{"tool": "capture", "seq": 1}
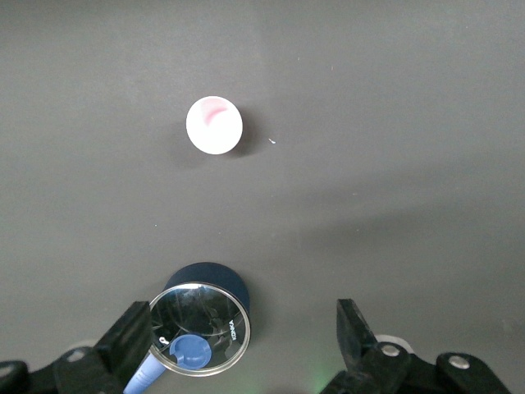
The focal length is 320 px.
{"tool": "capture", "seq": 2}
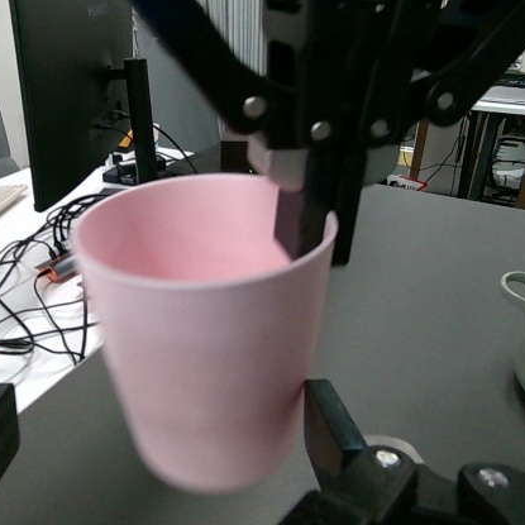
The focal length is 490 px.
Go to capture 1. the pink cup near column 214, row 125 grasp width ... 8cm.
